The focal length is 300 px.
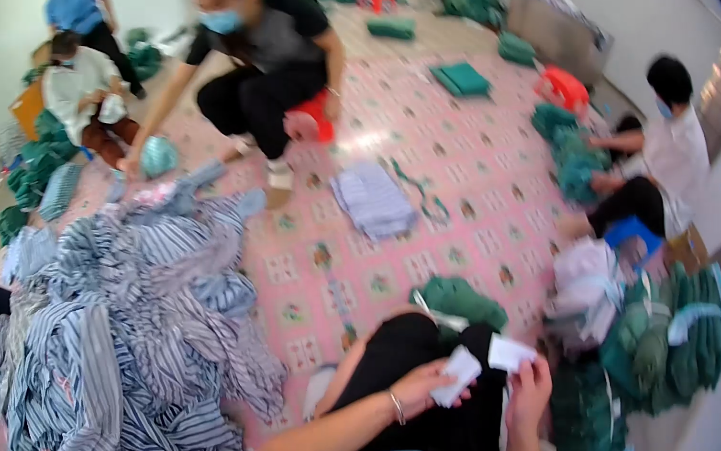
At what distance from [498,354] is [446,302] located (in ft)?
0.956

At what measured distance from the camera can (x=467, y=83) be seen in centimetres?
158.4

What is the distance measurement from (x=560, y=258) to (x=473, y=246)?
0.382 m

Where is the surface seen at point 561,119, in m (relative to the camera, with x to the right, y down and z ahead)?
(1.146, -0.594, 1.294)

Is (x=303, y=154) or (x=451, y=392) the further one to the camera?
(x=303, y=154)

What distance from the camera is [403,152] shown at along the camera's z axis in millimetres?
1294

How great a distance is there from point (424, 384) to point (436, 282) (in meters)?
0.387

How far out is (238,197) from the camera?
1116 mm

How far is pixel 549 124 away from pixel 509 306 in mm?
1111

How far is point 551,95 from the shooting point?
1.738 m

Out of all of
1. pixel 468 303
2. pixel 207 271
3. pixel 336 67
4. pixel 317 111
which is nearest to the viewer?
pixel 468 303

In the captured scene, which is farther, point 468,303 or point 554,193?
point 554,193

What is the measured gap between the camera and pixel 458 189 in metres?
1.168

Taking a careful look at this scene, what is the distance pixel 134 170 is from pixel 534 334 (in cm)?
156.2

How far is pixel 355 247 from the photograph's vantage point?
1.016 metres

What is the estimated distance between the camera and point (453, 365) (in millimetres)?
409

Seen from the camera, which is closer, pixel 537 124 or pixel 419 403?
pixel 419 403

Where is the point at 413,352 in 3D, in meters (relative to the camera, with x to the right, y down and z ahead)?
(0.098, 0.222, 0.479)

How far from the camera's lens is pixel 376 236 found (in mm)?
1014

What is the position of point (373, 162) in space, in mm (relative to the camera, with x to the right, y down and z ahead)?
(57, -269, 1233)

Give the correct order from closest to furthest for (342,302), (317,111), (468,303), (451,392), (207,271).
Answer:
1. (451,392)
2. (468,303)
3. (207,271)
4. (342,302)
5. (317,111)

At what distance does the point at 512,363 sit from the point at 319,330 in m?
0.610

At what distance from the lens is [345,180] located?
3.778 feet
